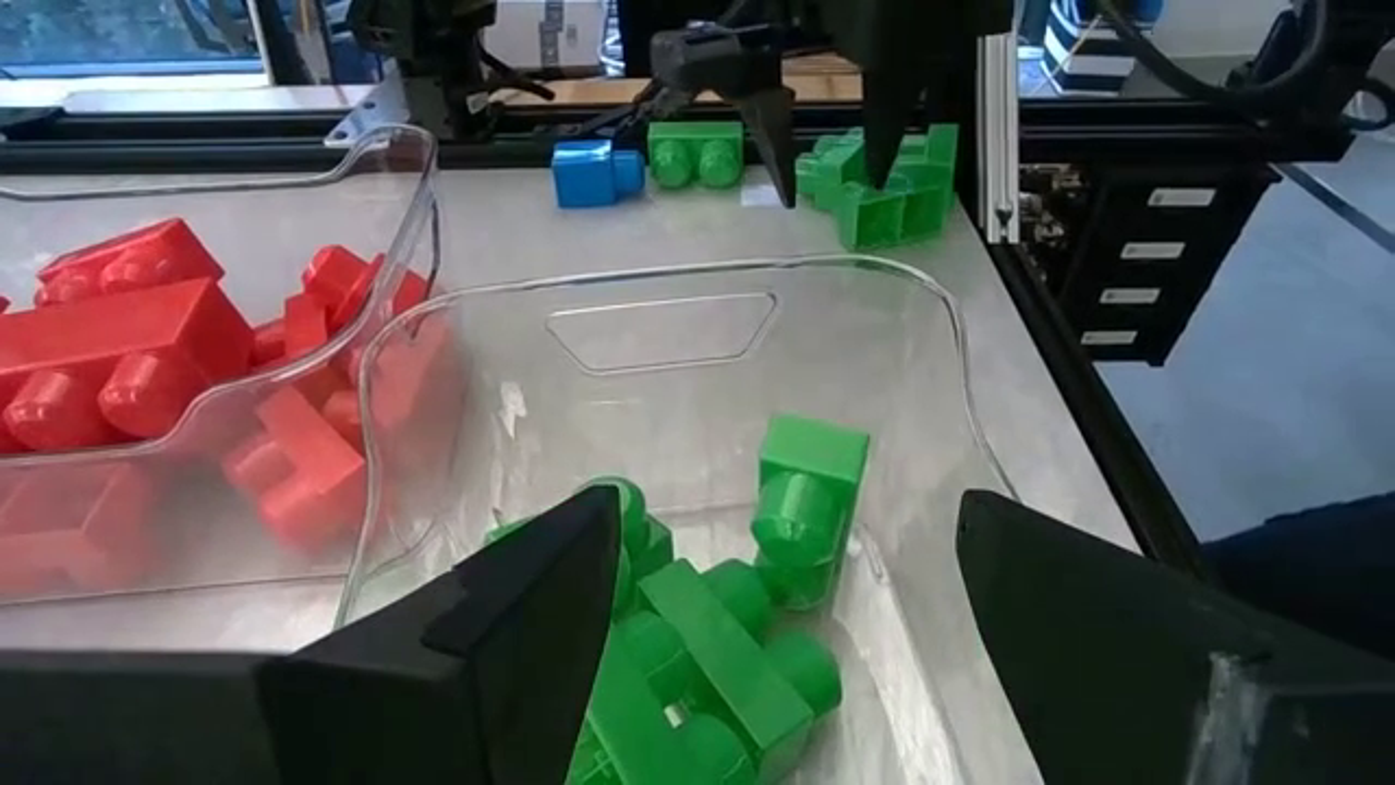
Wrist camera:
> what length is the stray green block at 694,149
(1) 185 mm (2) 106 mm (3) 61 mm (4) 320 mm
(3) 61 mm
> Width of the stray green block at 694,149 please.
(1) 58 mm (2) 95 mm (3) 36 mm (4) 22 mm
(3) 36 mm
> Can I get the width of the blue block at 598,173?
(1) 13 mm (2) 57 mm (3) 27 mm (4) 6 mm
(2) 57 mm
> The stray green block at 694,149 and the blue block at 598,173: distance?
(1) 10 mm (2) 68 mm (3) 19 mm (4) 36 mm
(2) 68 mm
